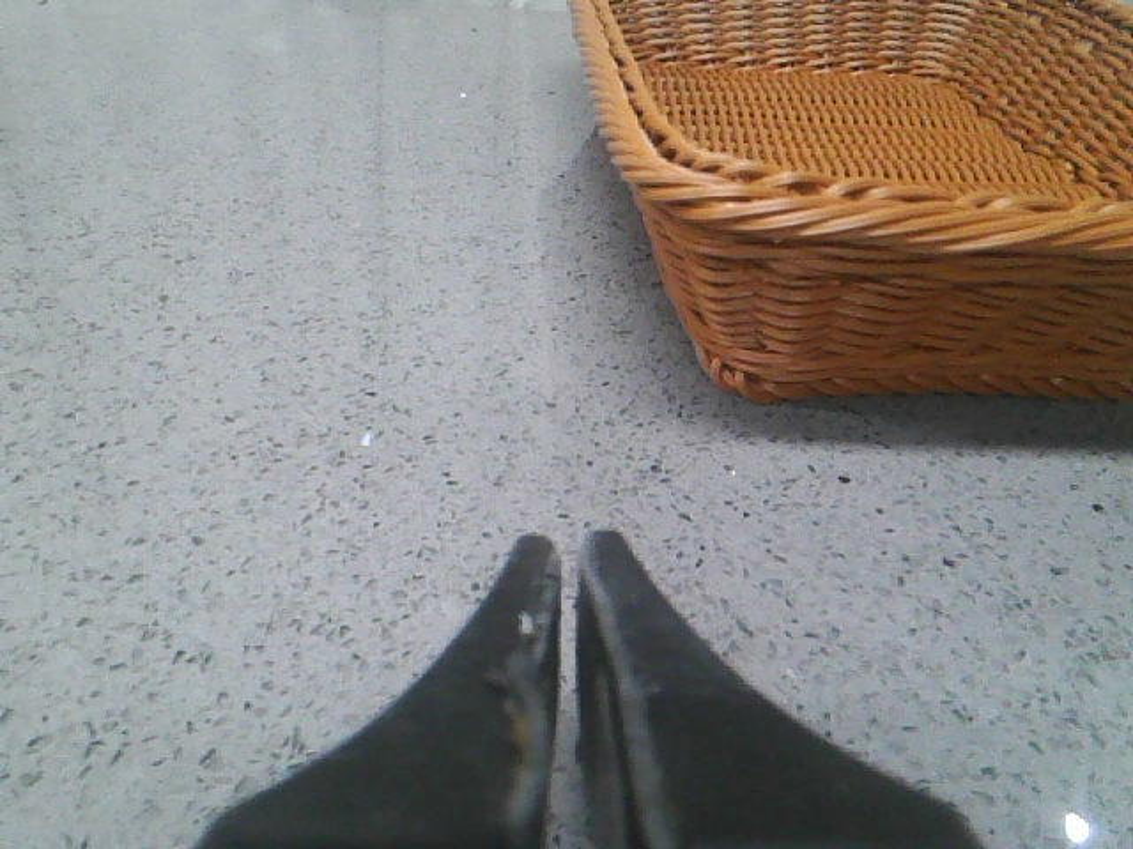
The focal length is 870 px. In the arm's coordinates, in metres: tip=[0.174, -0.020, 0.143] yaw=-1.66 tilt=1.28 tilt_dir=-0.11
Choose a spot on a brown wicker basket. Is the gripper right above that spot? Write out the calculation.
Brown wicker basket: pixel (852, 266)
Where the gripper would land: (537, 787)
Gap right in the picture ~ 0.058 m
Gap up in the picture ~ 0.086 m
Picture right, in the arm's axes = (cos(yaw), sin(yaw)) = (cos(-1.66), sin(-1.66)) = (-0.089, -0.996)
Picture up, in the arm's axes = (-sin(yaw), cos(yaw)) = (0.996, -0.089)
Move = gap right * picture right + gap up * picture up = 0.058 * (-0.089, -0.996) + 0.086 * (0.996, -0.089) = (0.080, -0.065) m
Target = tip + move = (0.174, -0.020) + (0.080, -0.065) = (0.254, -0.085) m
Length of the move = sqrt(0.080**2 + (-0.065)**2) = 0.103 m
Lined up (within 0.02 m)? 0.103 >= 0.02, so no
